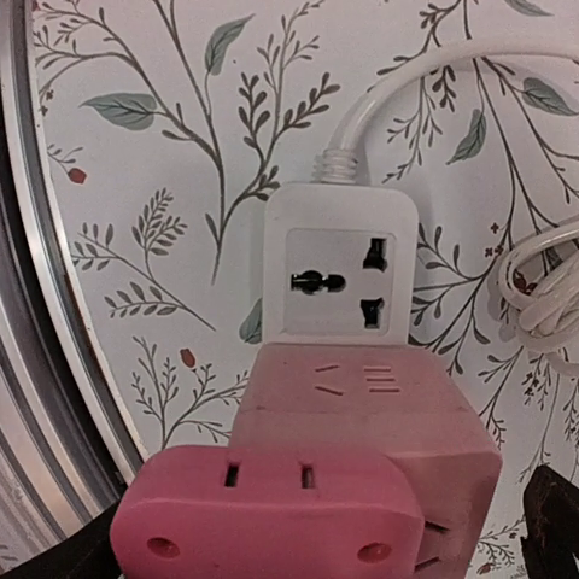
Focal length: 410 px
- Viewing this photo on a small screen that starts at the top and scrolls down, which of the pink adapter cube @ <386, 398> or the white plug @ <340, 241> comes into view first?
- The white plug
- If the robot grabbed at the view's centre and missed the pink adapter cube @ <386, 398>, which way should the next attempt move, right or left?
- Right
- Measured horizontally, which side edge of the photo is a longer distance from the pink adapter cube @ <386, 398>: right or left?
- Left
